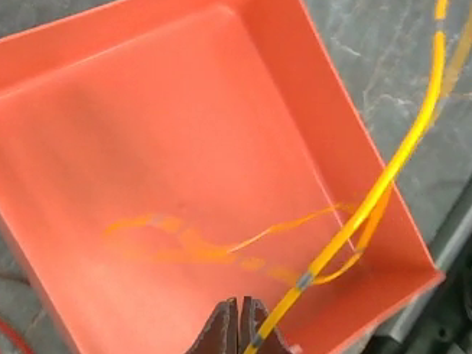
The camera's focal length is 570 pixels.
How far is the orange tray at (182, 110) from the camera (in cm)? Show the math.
Physical span ≈ 17.5 cm
Edges: (93, 9), (257, 297)
Span in the image = sqrt((257 - 93)^2 + (297 - 9)^2) = 331 px
Distance = focal length * physical span / span in the image = 570 * 17.5 / 331 = 30.1 cm
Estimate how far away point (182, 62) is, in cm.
32.2
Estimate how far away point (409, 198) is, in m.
0.385
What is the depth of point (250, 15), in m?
0.330
